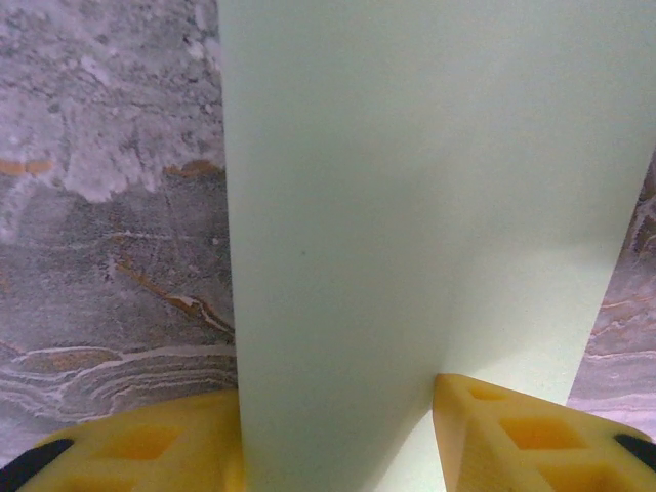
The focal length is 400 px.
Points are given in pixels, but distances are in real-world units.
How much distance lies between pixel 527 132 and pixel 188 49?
0.061 m

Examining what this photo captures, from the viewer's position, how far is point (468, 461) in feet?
0.230

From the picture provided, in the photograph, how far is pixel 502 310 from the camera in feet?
0.298

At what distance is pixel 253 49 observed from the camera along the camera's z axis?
60 mm

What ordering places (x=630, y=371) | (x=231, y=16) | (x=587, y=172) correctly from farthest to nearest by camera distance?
(x=630, y=371) > (x=587, y=172) > (x=231, y=16)

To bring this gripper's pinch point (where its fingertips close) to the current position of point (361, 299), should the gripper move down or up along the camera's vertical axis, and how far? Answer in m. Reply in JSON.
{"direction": "up", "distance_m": 0.024}

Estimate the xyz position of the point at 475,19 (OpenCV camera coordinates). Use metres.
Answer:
(0.023, -0.037, 0.065)

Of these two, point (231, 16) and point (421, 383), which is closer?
point (231, 16)

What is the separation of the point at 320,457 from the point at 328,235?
0.171 ft

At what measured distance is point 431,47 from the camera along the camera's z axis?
65mm

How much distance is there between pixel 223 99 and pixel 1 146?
33 mm

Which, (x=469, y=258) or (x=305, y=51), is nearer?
(x=305, y=51)

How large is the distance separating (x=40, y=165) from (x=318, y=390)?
0.064 m

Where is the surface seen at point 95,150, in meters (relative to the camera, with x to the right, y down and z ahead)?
(-0.036, -0.015, 0.061)

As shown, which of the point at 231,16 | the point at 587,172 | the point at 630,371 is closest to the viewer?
the point at 231,16

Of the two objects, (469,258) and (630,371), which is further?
(630,371)

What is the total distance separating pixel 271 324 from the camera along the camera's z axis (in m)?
0.077

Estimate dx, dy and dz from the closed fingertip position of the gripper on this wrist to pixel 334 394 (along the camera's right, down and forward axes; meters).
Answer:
(-0.001, -0.004, -0.007)

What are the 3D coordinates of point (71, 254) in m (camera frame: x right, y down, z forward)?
(-0.044, 0.001, 0.066)

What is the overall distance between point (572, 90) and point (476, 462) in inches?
2.70

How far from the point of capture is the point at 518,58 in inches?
2.71

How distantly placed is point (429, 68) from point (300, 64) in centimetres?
2.1

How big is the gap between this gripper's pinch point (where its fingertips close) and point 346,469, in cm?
1.7

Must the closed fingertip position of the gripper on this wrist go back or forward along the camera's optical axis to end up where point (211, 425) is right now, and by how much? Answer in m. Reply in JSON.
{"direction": "back", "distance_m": 0.023}

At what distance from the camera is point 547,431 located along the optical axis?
0.228ft

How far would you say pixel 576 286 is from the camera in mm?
95

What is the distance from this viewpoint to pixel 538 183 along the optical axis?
80 millimetres
